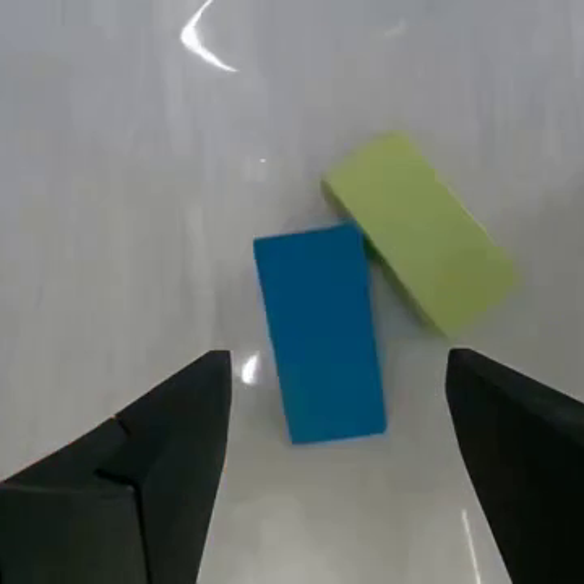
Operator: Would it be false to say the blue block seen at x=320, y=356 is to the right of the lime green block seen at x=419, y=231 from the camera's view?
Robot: yes
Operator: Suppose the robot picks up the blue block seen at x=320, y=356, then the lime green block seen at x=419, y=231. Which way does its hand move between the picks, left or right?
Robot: right
